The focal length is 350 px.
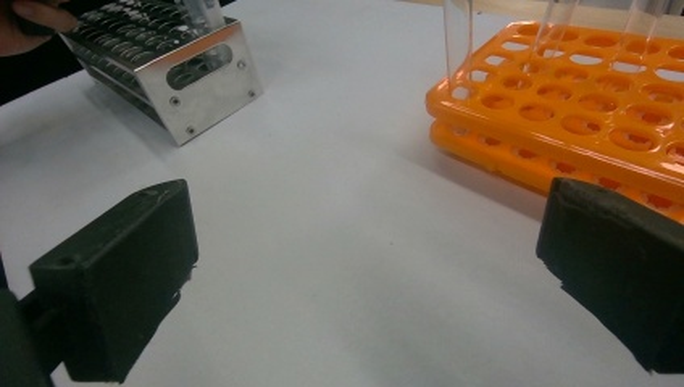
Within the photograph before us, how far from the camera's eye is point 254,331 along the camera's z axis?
0.18 metres

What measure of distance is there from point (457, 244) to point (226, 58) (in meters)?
0.26

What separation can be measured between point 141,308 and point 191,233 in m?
0.02

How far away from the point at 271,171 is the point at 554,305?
201 millimetres

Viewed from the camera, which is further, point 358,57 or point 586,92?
point 358,57

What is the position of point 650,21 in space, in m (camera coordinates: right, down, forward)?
(0.168, -0.093, 0.190)

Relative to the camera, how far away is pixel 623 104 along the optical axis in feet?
0.60

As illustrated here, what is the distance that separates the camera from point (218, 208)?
25.4 centimetres

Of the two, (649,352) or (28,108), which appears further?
(28,108)

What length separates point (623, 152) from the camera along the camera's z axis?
16.1cm

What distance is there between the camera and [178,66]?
0.957 ft

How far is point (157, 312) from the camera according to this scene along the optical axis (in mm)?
72

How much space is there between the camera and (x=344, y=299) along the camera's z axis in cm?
18.8

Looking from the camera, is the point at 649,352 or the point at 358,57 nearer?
the point at 649,352

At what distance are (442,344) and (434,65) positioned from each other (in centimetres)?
26.5

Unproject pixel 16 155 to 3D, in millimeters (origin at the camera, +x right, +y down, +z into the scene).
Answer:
(-333, -39, 358)

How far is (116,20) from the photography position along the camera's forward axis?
0.37 metres

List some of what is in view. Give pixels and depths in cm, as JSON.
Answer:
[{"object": "metal rack", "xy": [186, 73], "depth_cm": 29.8}, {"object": "orange rack", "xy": [581, 113], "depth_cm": 18.3}]
